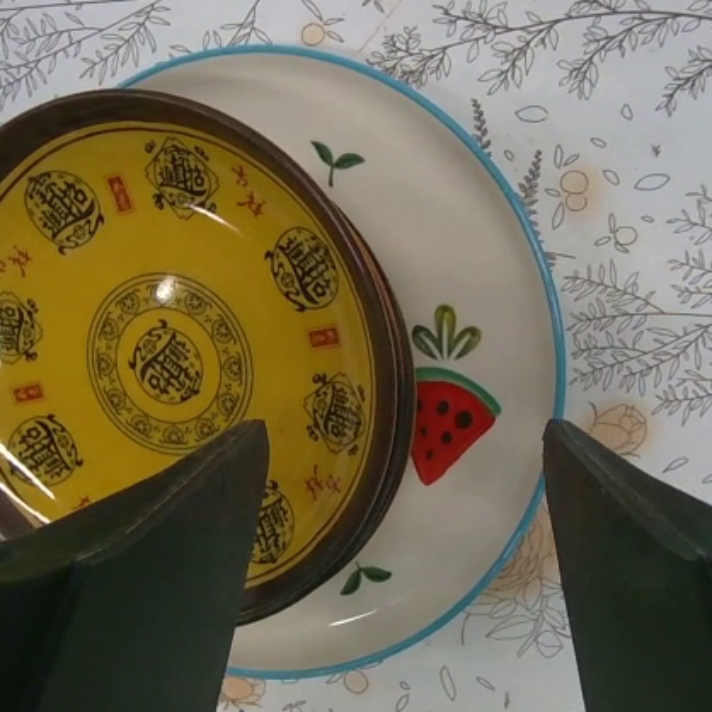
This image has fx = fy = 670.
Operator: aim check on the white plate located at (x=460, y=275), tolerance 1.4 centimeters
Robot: no
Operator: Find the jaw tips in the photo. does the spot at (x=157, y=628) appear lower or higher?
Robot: lower
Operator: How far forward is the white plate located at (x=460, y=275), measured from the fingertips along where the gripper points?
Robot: 7.2 centimeters
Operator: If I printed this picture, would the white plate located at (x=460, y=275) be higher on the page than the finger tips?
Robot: yes
